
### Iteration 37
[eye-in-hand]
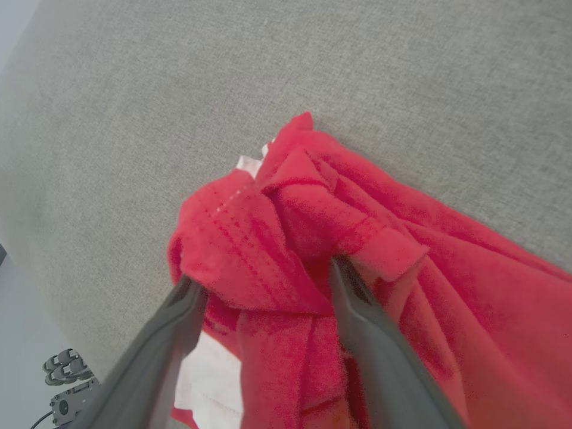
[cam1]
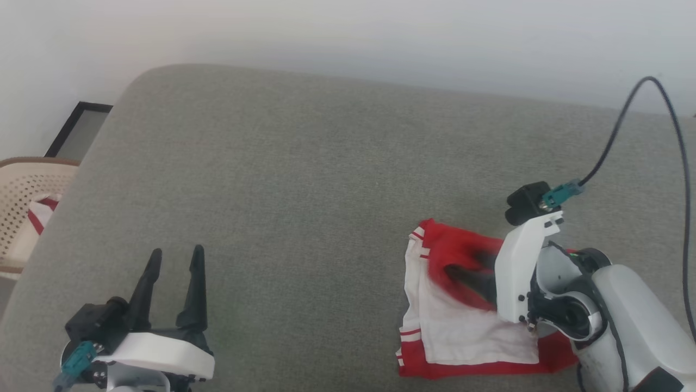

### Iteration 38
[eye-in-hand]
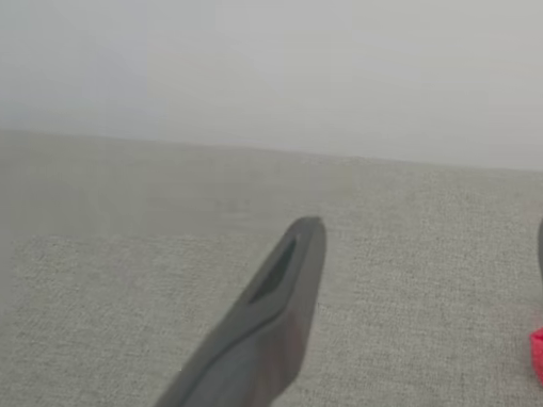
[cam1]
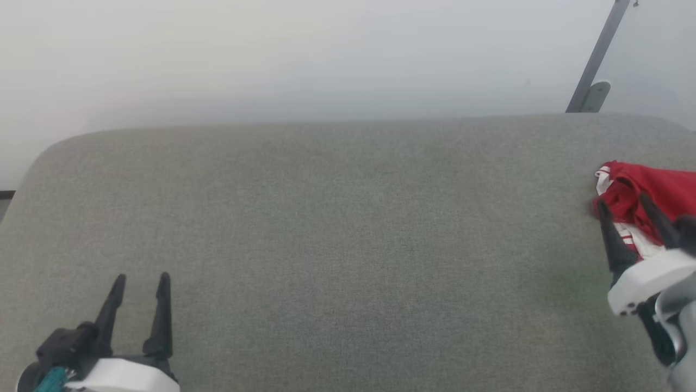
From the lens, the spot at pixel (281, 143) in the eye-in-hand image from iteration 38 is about 0.647 meters away.
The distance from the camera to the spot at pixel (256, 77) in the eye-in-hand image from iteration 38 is 0.607 meters.
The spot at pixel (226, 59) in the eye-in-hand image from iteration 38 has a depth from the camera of 0.603 meters.
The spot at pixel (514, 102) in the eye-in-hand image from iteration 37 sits 0.144 meters from the camera.
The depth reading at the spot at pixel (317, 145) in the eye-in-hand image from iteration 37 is 0.144 meters.
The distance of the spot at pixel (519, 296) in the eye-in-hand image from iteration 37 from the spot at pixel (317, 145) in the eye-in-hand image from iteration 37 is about 0.102 meters.
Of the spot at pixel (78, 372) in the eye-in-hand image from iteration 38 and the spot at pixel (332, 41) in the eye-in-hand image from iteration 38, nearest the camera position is the spot at pixel (78, 372) in the eye-in-hand image from iteration 38.
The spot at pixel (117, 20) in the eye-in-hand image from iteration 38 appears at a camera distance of 0.613 meters.
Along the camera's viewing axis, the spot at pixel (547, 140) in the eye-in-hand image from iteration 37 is 0.136 meters out.
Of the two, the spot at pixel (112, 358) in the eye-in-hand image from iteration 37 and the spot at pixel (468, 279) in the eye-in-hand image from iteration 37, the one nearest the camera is the spot at pixel (468, 279) in the eye-in-hand image from iteration 37.
